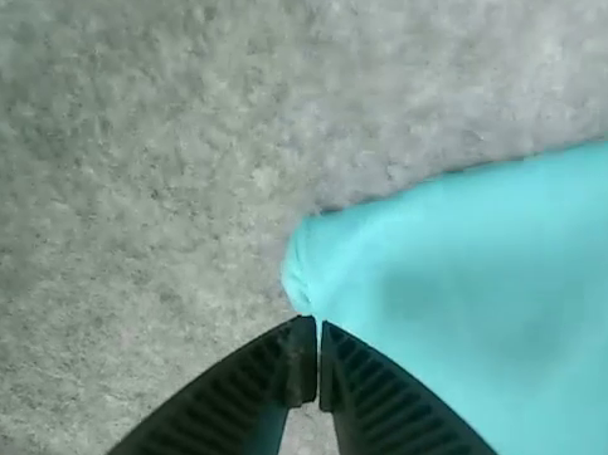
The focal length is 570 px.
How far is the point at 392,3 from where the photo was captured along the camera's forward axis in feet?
0.443

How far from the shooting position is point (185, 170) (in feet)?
0.539

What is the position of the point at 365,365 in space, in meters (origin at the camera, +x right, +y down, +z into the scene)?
(0.012, 0.028, 0.114)

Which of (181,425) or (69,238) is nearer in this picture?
(181,425)

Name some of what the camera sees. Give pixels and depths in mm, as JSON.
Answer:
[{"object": "teal shirt", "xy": [544, 318], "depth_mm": 168}]

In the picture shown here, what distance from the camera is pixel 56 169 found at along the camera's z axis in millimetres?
170

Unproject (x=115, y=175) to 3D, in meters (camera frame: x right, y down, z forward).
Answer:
(-0.054, -0.015, 0.169)

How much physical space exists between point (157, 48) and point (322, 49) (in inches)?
1.65

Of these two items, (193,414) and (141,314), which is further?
(141,314)

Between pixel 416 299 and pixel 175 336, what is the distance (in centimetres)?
8.3

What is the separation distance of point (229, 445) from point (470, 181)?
0.314 feet

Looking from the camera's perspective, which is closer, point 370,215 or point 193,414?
point 193,414

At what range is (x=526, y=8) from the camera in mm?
130

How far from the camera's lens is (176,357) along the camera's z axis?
0.654 feet

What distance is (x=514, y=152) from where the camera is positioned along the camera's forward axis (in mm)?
146

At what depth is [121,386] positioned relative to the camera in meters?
0.210

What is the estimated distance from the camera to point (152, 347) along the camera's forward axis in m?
0.199
